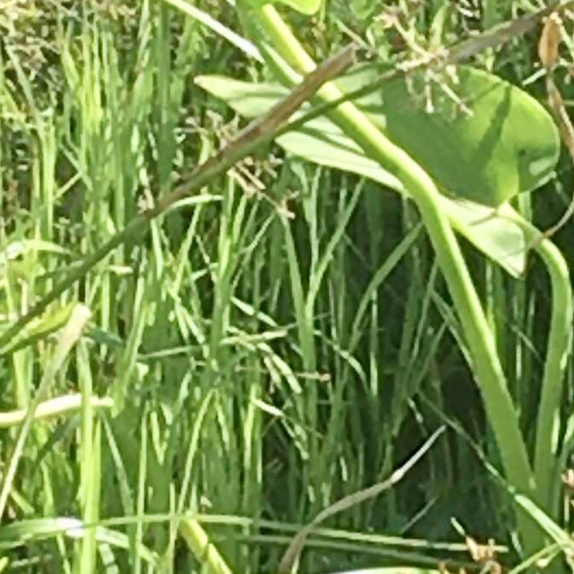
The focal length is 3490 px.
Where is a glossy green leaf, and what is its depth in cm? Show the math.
Position in the image: (350, 161)
Opposite edges: (200, 77), (523, 248)
Size in pixels = √((523 − 200)² + (248 − 77)²) = 365 px
Real size ≈ 16.7 cm
Depth = focal length × real size / size in pixels = 3490 × 16.7 / 365 = 159.7 cm
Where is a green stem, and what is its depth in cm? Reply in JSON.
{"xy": [392, 166], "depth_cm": 153.0}
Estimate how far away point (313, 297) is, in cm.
171.7
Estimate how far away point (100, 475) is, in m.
1.64
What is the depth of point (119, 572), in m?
1.61
